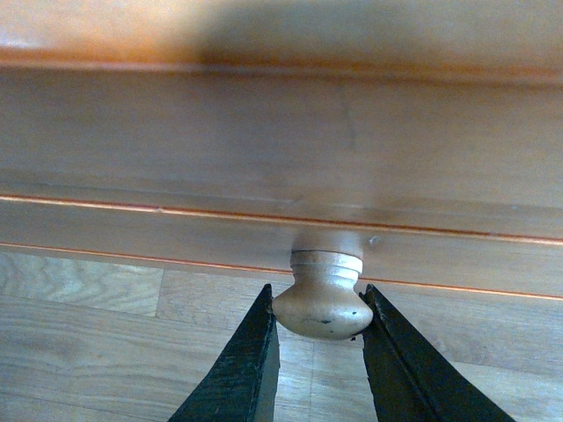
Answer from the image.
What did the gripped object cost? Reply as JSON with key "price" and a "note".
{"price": null, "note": "can't tell from the photo"}

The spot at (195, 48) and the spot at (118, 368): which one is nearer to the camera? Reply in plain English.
Of the two, the spot at (195, 48) and the spot at (118, 368), the one nearest the camera is the spot at (195, 48).

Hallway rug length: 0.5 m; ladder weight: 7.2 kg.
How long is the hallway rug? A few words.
0.5 m long

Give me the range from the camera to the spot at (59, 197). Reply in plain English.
The range from the camera to the spot at (59, 197) is 69 mm.

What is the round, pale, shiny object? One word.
Knob

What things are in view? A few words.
A round knob, wooden surfaces, black gripper fingers

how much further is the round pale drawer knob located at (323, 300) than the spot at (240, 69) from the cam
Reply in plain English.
Relative to the camera, the round pale drawer knob located at (323, 300) is deeper than the spot at (240, 69) by 45 mm.

